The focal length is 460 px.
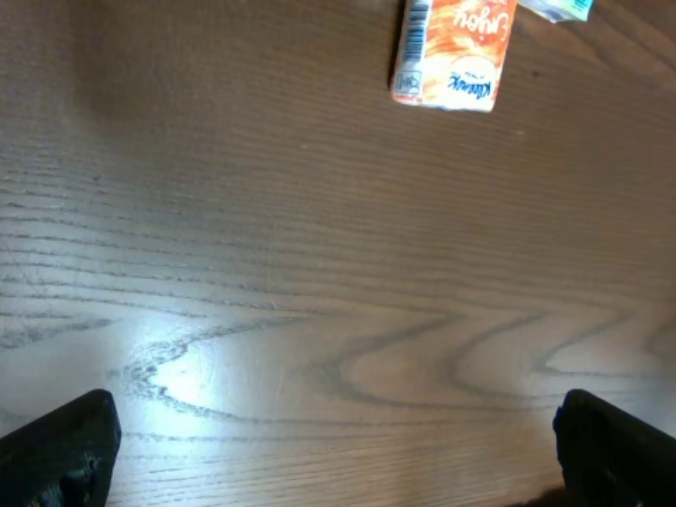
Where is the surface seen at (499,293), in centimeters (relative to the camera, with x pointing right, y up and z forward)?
(12.0, -3.0, 34.1)

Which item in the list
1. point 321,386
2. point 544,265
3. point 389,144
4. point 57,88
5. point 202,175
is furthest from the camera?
point 544,265

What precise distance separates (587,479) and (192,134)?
0.666ft

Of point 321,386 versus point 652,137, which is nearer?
point 321,386

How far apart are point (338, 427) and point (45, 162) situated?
0.779 ft

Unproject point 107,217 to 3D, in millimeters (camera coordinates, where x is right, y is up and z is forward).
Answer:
(-109, 17, 214)

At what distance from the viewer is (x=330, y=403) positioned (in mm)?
307

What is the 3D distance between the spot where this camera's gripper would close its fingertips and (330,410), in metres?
0.225

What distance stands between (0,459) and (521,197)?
318 mm

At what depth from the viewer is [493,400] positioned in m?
0.379

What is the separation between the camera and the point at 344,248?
0.897ft

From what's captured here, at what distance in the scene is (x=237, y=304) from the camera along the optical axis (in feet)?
0.839

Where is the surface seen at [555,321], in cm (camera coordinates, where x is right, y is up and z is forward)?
(18.0, -5.7, 38.0)

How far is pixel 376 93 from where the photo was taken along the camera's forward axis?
0.824ft

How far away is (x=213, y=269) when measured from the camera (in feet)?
0.800

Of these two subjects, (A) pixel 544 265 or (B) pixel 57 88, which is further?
(A) pixel 544 265

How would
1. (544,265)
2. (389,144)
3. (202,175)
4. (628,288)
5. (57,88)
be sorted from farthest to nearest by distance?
(628,288), (544,265), (389,144), (202,175), (57,88)

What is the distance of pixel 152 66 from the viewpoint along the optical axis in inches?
7.97

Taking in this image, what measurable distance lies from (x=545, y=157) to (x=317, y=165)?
17.0 centimetres

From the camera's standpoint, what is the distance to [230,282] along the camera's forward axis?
25.0 cm

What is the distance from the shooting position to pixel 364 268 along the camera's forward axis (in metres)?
0.284

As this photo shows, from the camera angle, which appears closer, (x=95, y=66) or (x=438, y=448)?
(x=95, y=66)

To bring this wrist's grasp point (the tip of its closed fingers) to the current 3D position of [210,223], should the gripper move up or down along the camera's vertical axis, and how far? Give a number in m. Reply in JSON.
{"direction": "up", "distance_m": 0.050}

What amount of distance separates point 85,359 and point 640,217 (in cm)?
42.0

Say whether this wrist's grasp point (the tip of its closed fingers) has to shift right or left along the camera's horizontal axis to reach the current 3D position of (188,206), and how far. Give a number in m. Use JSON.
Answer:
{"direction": "left", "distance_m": 0.073}

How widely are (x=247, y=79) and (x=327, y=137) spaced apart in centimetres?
5.1

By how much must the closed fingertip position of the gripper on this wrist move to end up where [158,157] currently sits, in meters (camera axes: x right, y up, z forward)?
(-0.083, 0.080, 0.120)
